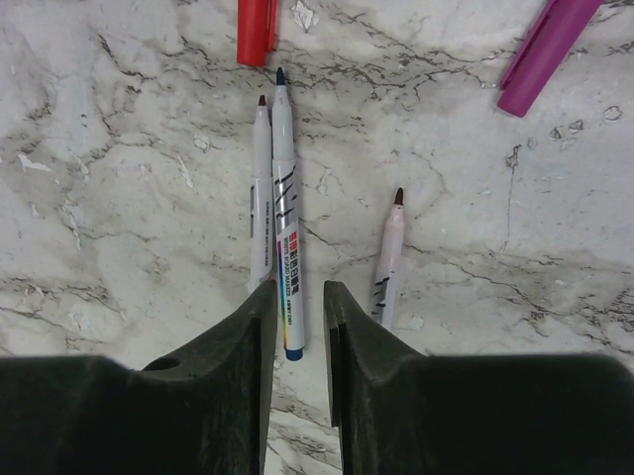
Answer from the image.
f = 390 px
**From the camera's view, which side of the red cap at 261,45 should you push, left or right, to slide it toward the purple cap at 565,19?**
Left

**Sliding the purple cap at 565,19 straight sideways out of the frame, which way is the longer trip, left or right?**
Left

